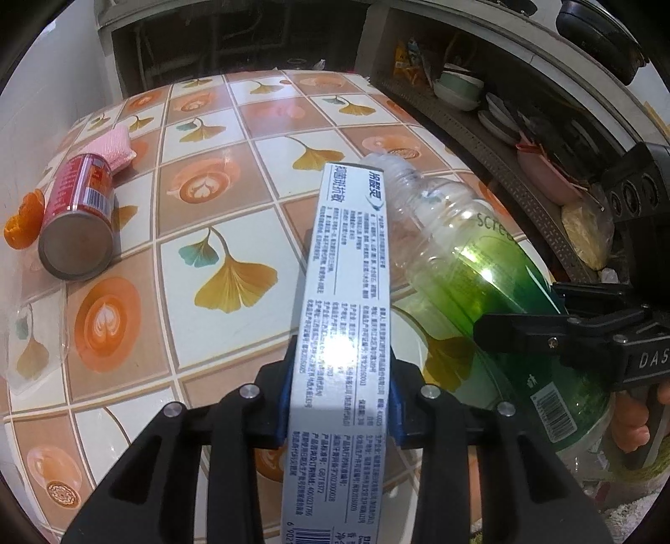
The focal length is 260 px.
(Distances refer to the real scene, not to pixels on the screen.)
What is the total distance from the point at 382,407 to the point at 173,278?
14.6cm

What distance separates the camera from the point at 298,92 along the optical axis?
0.294 metres

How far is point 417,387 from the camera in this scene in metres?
0.081

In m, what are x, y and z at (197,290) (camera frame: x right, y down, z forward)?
(-0.086, 0.006, 0.145)

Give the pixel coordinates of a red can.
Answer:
(79, 221)

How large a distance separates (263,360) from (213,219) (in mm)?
110

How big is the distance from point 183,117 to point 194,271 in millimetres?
246

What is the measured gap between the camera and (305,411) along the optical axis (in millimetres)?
77

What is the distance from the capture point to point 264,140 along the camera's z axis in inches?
8.90

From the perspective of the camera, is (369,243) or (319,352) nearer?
(319,352)

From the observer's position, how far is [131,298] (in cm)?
13.3

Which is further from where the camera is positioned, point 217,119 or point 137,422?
point 217,119

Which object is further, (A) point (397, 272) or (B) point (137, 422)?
(A) point (397, 272)

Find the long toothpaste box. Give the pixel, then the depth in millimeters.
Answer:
(347, 301), 97 millimeters

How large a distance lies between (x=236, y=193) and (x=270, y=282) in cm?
8.6

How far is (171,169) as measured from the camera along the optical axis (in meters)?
0.192

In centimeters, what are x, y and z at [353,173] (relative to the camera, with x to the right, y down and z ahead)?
(1.0, -5.9, 13.2)

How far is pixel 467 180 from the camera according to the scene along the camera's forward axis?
24.9 centimetres

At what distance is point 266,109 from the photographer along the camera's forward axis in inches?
10.26
